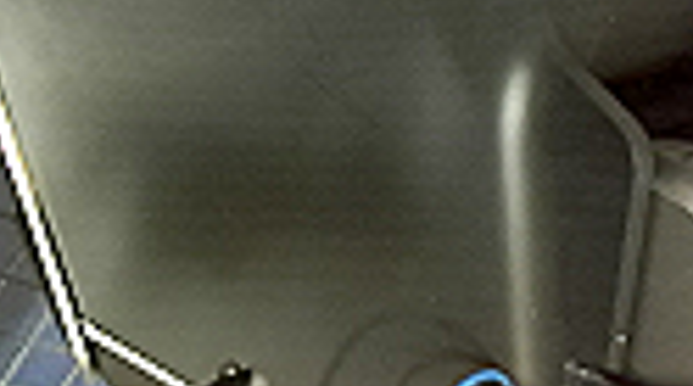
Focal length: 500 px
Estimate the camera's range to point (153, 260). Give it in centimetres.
Around 18.2 centimeters.
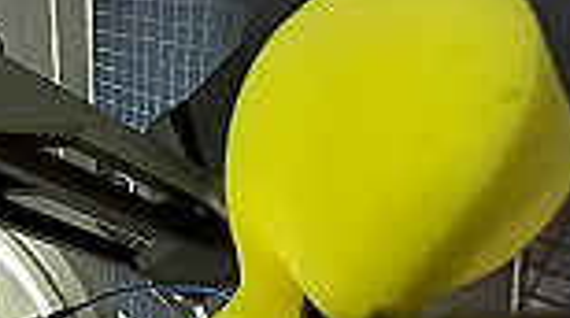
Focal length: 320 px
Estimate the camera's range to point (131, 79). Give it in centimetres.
Around 97.2 centimeters.
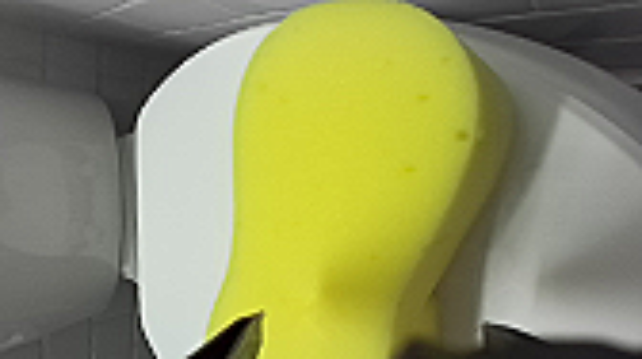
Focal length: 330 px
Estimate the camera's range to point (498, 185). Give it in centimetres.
Around 14.9 centimeters.
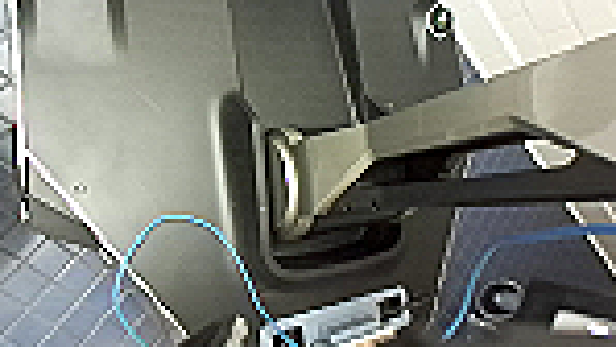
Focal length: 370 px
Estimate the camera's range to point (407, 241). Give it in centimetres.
Around 53.3 centimeters.
